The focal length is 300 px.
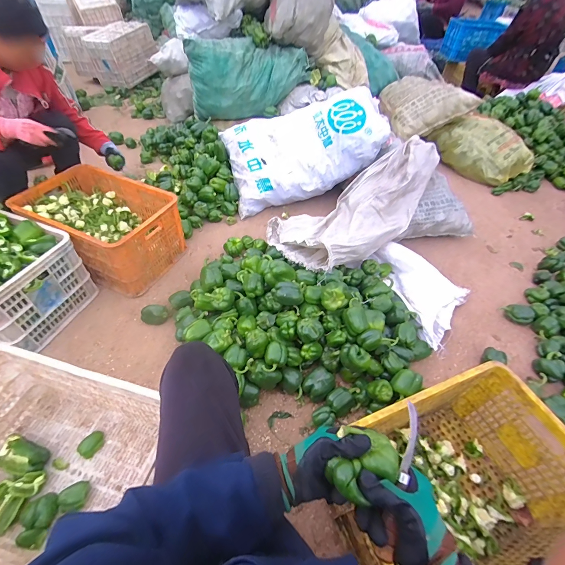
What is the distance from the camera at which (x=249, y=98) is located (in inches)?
69.36

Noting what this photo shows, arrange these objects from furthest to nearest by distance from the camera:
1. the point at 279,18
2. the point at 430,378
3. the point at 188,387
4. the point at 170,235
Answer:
the point at 279,18
the point at 170,235
the point at 430,378
the point at 188,387

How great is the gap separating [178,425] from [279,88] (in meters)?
1.891

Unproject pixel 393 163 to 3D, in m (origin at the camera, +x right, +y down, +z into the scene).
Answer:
(0.493, -0.531, 1.347)

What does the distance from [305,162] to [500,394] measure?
3.873 feet

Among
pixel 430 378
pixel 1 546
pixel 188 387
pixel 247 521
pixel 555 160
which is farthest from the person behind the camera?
pixel 555 160

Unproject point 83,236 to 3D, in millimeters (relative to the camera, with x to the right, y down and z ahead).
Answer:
(-650, -151, 987)

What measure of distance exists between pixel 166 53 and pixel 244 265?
1.667 m

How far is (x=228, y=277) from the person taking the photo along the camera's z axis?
3.596ft

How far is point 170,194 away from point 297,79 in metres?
1.255

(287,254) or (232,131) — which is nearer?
(287,254)

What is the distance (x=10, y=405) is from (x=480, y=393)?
126.6 cm

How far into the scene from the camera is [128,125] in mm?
2039

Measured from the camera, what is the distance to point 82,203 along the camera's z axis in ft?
3.931

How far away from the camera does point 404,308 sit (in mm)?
1059

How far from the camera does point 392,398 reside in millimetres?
848

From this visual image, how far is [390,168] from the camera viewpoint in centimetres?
135.4

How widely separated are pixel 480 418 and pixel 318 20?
2.132 metres

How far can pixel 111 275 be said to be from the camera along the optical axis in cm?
110.3

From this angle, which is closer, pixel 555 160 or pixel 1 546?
pixel 1 546

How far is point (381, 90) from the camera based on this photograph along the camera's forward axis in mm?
2279

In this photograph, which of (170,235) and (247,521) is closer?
(247,521)

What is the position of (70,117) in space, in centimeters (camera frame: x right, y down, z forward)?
(-86.0, -67.2, 122.9)
